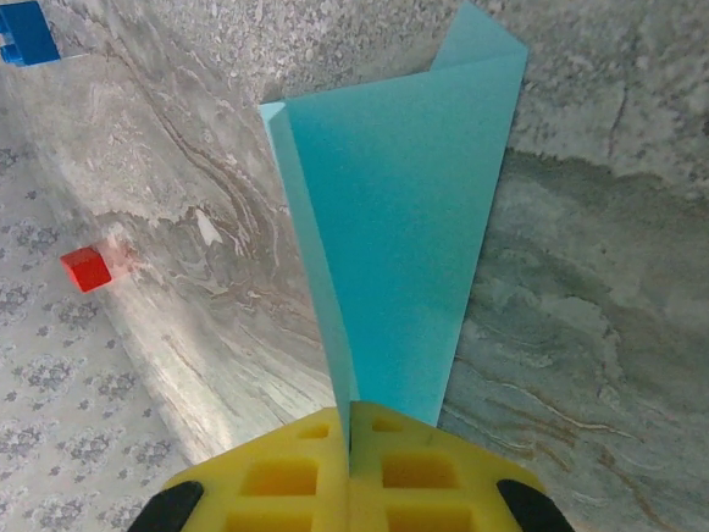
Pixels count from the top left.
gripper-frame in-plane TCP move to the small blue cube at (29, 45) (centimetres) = left 17.9 / up 6.2
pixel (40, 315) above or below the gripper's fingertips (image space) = above
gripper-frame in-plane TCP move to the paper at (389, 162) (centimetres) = right 0.8 / up 4.6
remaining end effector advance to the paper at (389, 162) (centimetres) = 2.8
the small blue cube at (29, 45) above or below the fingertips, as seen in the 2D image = above
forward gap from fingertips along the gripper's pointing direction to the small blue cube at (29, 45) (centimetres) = 22.3
